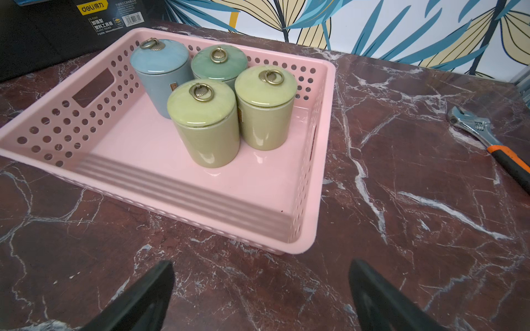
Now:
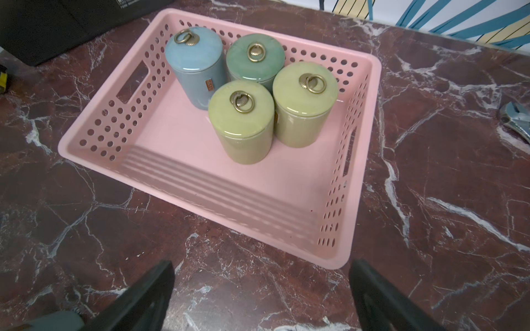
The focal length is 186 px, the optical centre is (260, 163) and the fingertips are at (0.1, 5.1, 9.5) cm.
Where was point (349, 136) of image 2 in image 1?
[313, 129]
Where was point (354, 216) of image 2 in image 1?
[318, 195]
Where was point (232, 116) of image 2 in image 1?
[191, 106]
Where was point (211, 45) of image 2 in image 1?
[178, 54]
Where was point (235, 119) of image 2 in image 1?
[194, 108]
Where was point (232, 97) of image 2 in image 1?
[191, 88]
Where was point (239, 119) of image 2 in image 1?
[198, 108]
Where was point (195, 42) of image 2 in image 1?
[160, 48]
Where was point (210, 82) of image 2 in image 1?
[175, 85]
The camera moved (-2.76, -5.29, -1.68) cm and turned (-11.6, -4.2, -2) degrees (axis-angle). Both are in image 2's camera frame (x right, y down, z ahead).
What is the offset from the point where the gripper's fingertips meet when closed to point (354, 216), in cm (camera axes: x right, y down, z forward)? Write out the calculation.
Match in image 1: (318, 195)
Lens distortion: small
Without the rotation = (318, 195) rotated by (11.6, 4.2, 2) degrees = (332, 160)
Shift in y = 160 − 216 = -56 px
Pixels from centre = 160 − 163 = -3 px
Depth = (focal length × move down − pixels from centre × move ahead) ÷ shift = (186 × (-5.29) − (-3) × (-1.68)) ÷ (-56) = (-983.94 − 5.04) ÷ (-56) = -988.98 ÷ (-56) = 17.7 cm
Right of the camera ≈ 9.0 cm
Down from the camera ≈ 4.8 cm
Offset = (right, down, depth) − fingertips = (9.0, 4.8, 17.7) − (0.1, 5.1, 9.5) = (8.9, -0.3, 8.2) cm
Would closing now pinch that exact spot? no
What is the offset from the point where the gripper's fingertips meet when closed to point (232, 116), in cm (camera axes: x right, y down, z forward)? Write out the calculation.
Match in image 1: (191, 106)
Lens distortion: small
Without the rotation = (191, 106) rotated by (11.6, 4.2, 2) degrees = (204, 61)
Shift in y = 61 − 116 = -55 px
Pixels from centre = 61 − 163 = -102 px
Depth = (focal length × move down − pixels from centre × move ahead) ÷ shift = (186 × (-5.29) − (-102) × (-1.68)) ÷ (-55) = (-983.94 − 171.36) ÷ (-55) = -1155.3 ÷ (-55) = 21.0 cm
Right of the camera ≈ -3.2 cm
Down from the camera ≈ -4.9 cm
Offset = (right, down, depth) − fingertips = (-3.2, -4.9, 21.0) − (0.1, 5.1, 9.5) = (-3.3, -10.0, 11.5) cm
Would closing now pinch that exact spot? no
